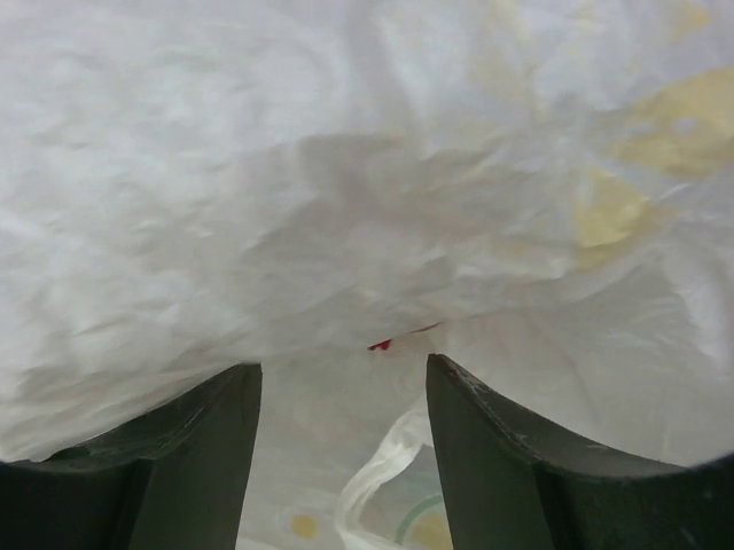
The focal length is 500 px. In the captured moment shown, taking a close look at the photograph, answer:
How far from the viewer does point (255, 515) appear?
280 millimetres

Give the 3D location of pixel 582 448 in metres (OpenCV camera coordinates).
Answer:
(0.033, 0.027, 0.078)

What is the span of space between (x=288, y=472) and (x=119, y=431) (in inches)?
8.34

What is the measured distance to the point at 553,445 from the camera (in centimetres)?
7.9

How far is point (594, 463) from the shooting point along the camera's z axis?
67 millimetres

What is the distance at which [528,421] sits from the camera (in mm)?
92

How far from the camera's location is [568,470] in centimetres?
6.1

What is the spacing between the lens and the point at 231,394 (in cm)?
10.9

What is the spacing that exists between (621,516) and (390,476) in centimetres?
22.4

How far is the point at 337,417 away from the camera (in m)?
0.269

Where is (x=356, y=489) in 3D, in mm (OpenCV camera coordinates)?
(-6, 117, 268)

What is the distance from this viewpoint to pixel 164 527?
6.9cm

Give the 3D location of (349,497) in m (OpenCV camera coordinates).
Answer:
(-0.010, 0.123, 0.271)

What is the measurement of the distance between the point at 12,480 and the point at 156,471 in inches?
1.07

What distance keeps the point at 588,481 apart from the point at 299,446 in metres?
0.242

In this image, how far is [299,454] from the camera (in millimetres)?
275

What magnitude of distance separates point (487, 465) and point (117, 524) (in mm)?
59
